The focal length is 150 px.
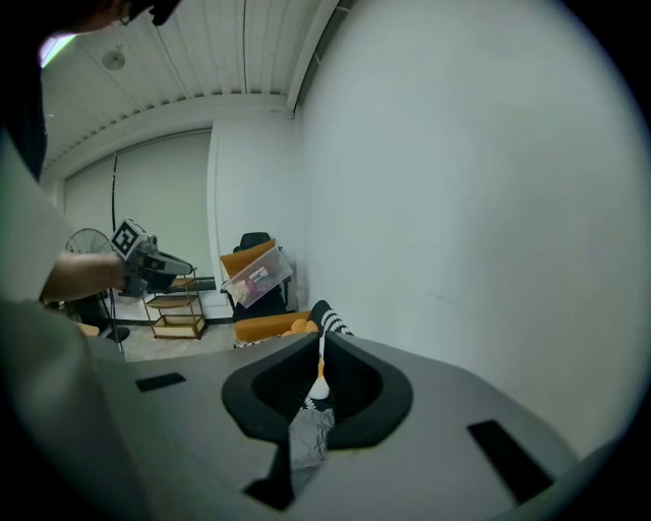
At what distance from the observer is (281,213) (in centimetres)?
178.7

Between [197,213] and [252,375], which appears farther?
[197,213]

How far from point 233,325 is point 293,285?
102.3cm

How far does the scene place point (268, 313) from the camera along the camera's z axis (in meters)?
1.376

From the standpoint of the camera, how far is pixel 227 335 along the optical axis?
1.601m

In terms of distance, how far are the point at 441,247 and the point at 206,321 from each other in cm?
249.5

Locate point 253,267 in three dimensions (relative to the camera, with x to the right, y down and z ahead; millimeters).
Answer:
(-619, 77, 1275)

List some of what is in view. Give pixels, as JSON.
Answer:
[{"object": "shorts", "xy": [306, 437]}]

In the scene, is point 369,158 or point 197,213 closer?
point 369,158

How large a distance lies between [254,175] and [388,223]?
1.762 m

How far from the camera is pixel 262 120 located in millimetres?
1515

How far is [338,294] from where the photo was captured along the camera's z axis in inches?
36.95

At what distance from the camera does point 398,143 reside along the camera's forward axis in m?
0.404

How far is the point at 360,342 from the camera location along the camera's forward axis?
87 mm

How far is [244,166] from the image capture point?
1557mm

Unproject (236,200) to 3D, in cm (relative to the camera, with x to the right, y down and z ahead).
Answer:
(-103.0, -67.4, 159.6)

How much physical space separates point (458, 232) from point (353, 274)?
51.6cm

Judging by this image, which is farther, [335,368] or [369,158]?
[369,158]
